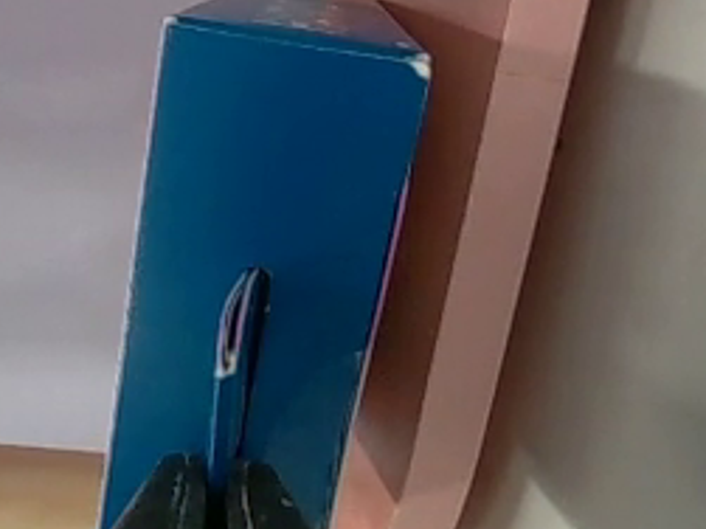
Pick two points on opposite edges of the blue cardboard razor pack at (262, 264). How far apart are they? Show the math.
Real size ≈ 3.3 cm
Opposite edges: (138, 248), (383, 281)
Size in pixels = √((383 - 138)² + (281 - 248)²) = 247 px
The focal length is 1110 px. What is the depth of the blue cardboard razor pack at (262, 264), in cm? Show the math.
Depth = focal length · real size / size in pixels = 1110 · 3.3 / 247 = 14.8 cm
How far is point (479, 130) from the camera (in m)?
0.22
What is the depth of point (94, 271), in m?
0.54
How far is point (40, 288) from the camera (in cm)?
54.1
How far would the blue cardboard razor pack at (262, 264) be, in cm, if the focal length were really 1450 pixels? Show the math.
Depth = focal length · real size / size in pixels = 1450 · 3.3 / 247 = 19.4 cm
